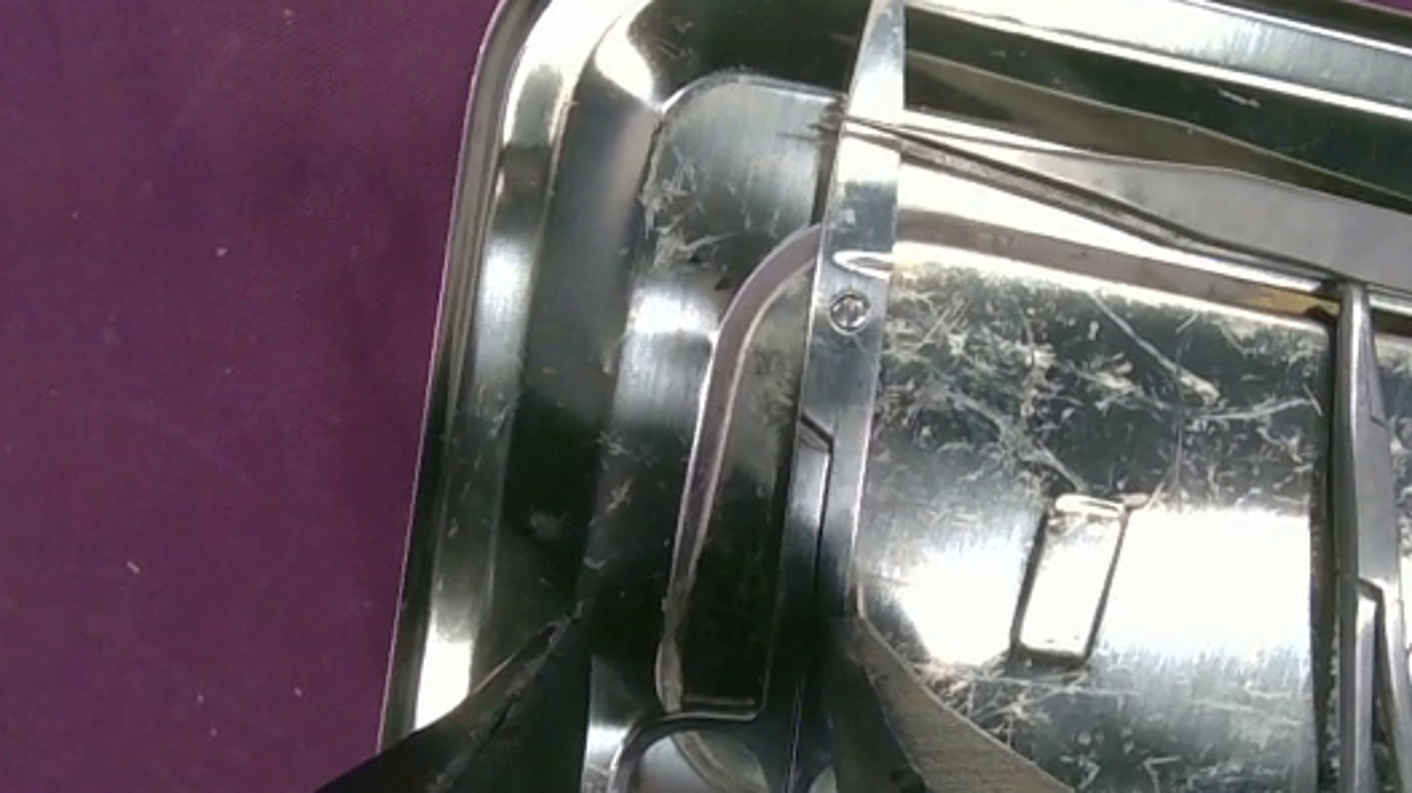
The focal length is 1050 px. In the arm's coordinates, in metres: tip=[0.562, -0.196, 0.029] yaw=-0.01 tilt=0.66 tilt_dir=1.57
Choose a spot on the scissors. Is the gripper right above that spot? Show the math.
Scissors: pixel (839, 344)
Where the gripper would land: (714, 619)
Error right in the picture ≈ 0.018 m
Error up in the picture ≈ 0.041 m
Picture right, in the arm's axes = (cos(yaw), sin(yaw)) = (cos(-0.01), sin(-0.01)) = (1.000, -0.010)
Picture up, in the arm's axes = (-sin(yaw), cos(yaw)) = (0.010, 1.000)
Move = error right × picture right + error up × picture up = 0.018 × (1.000, -0.010) + 0.041 × (0.010, 1.000) = (0.018, 0.041) m
New position = tip + move = (0.562, -0.196) + (0.018, 0.041) = (0.580, -0.155) m
Length of the move = √(0.018² + 0.041²) = 0.045 m
Lined up (within 0.02 m)? 0.045 ≥ 0.02, so no
